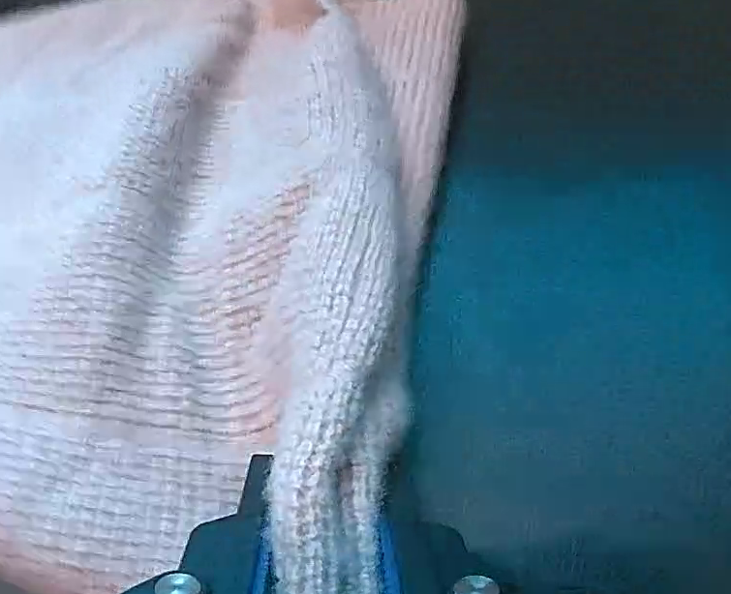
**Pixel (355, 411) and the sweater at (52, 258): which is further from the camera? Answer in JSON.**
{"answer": "sweater at (52, 258)"}

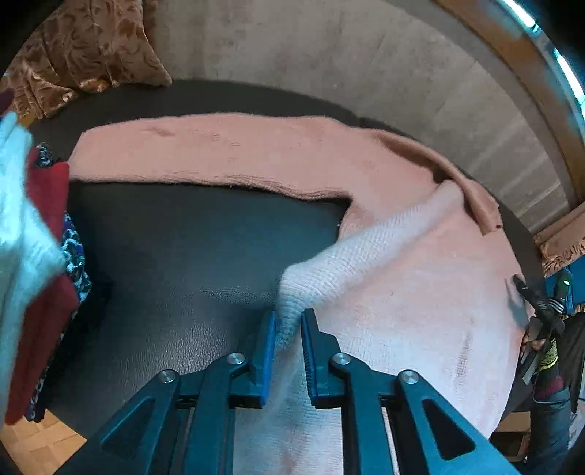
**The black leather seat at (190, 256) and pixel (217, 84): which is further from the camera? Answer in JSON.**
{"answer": "pixel (217, 84)"}

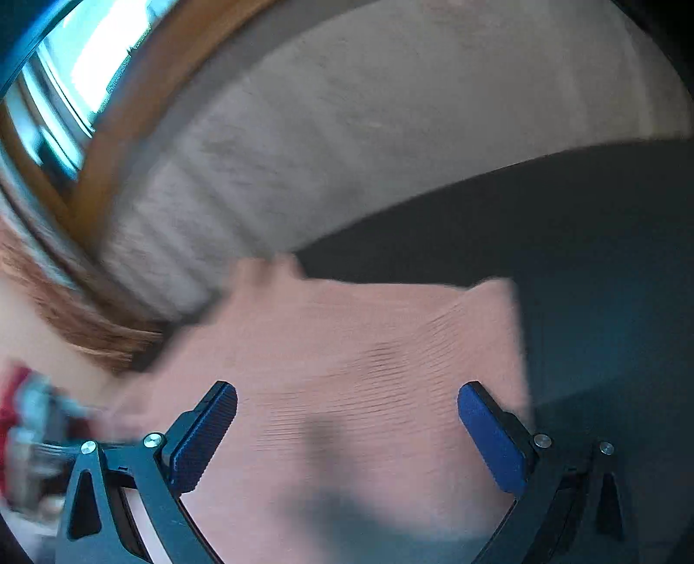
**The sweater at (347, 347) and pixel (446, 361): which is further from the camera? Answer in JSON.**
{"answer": "sweater at (347, 347)"}

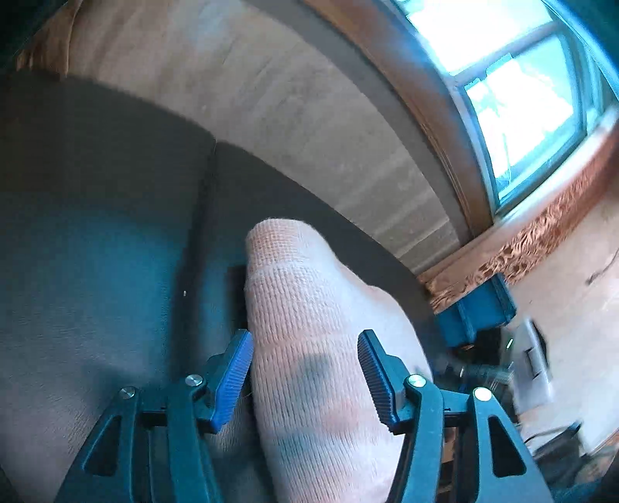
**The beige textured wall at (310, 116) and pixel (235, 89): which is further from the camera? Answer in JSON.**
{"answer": "beige textured wall at (310, 116)"}

